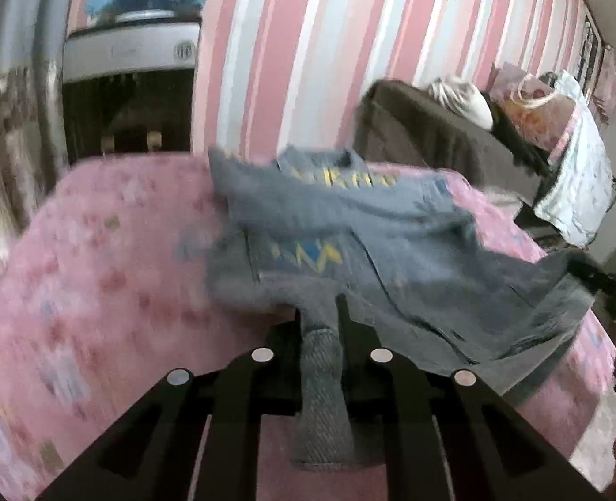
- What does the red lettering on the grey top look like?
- The lettering is yellow, not red.
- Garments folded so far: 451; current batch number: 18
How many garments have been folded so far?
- So far, 451 garments have been folded.
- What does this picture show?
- Black gripper fingers reach over a grey long-sleeved top lying on a pink patterned bed, with a striped wall behind.
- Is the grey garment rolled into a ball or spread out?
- Spread out
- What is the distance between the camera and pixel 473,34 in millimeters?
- 802mm.
